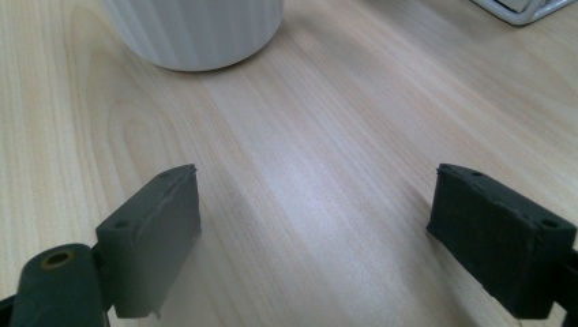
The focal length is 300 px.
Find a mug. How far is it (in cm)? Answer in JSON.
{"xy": [194, 36], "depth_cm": 11.5}
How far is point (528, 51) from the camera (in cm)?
14.0
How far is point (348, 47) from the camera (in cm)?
14.4
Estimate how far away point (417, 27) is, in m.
0.150
